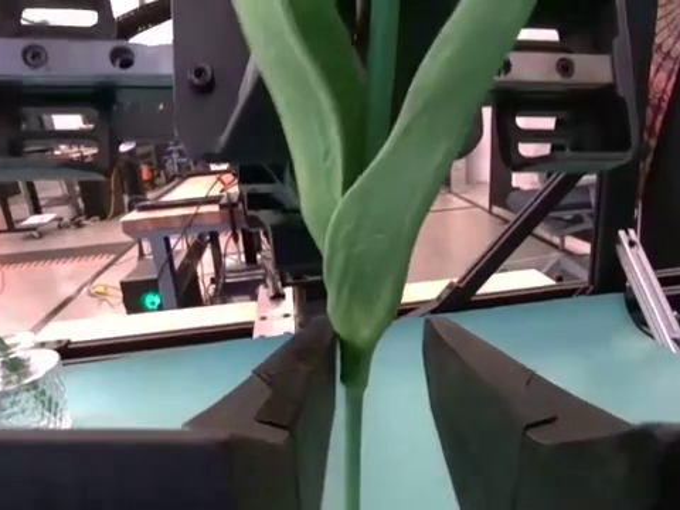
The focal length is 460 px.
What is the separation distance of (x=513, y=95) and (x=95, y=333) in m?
0.628

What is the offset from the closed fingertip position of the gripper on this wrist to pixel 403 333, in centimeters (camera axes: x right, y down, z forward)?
(6.3, 7.2, 42.9)

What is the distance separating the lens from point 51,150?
0.121 meters

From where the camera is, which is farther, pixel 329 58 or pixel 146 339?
pixel 146 339

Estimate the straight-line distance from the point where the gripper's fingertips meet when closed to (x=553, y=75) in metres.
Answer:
0.087

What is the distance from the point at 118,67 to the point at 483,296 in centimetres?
55.4

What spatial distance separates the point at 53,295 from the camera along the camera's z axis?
3251 mm

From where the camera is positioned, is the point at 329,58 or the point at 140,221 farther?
the point at 140,221

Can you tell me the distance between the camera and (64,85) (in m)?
0.113

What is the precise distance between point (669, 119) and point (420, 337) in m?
2.439

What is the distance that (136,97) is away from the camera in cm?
11.7

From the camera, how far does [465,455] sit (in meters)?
0.079

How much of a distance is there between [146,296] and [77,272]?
2.142 m

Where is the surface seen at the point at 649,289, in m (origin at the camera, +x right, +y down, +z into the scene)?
(0.349, 0.039, 0.510)

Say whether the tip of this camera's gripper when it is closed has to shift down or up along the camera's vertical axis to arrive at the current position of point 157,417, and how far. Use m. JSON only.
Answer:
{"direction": "down", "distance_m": 0.136}

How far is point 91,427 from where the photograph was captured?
43.3 centimetres

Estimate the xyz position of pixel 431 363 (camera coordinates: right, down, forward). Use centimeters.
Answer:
(1.9, 2.3, 9.6)

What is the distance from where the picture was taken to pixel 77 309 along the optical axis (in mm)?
2981

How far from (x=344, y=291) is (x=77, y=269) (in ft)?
14.067

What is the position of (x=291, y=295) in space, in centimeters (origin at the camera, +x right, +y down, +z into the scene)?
(-7.0, 5.8, 65.6)

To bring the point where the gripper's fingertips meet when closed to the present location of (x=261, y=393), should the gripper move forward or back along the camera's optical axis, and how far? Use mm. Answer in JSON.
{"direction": "back", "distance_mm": 43}

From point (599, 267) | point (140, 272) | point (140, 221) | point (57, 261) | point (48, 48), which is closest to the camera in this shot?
point (48, 48)

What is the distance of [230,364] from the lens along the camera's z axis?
0.514 metres

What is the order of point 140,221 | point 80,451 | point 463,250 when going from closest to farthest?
point 80,451
point 140,221
point 463,250

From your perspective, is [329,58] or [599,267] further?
[599,267]

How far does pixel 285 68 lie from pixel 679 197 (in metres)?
2.796

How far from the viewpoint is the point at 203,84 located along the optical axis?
0.098 m
